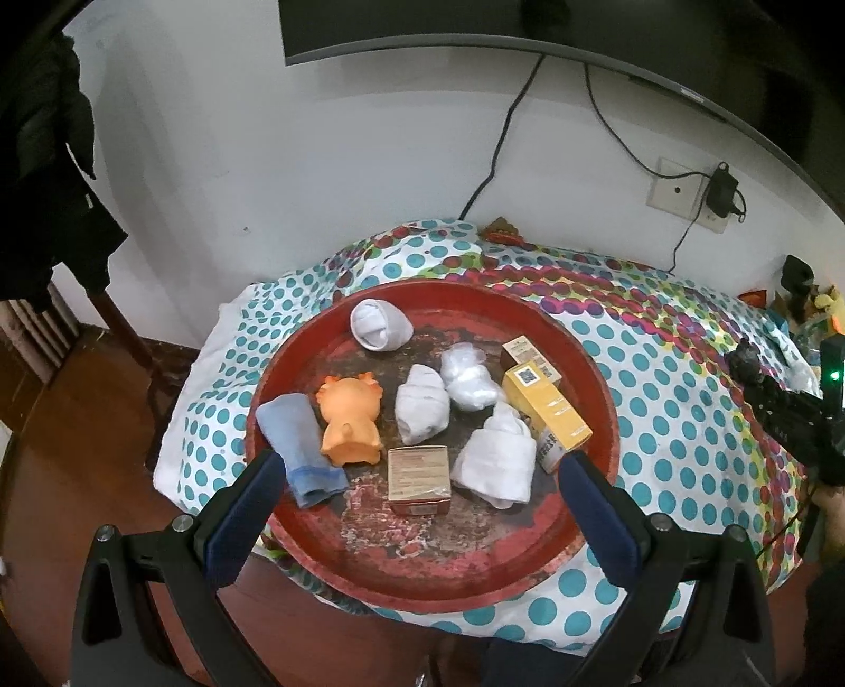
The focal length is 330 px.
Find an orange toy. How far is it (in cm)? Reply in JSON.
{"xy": [350, 404], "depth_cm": 26.2}
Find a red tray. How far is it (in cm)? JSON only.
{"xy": [473, 556], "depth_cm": 21.8}
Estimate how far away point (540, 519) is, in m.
0.23
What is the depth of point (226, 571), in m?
0.06
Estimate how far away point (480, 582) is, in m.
0.20
